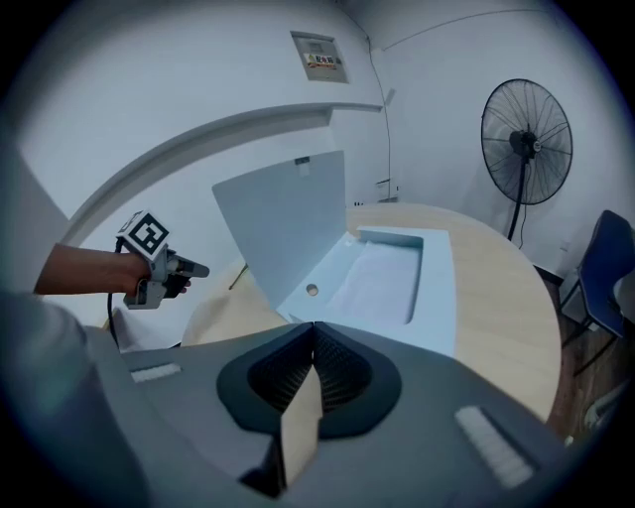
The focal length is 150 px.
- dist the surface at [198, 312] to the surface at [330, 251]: 442 mm
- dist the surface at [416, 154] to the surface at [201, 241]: 2023 mm
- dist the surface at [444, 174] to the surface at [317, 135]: 1206 mm
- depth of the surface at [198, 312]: 373 mm
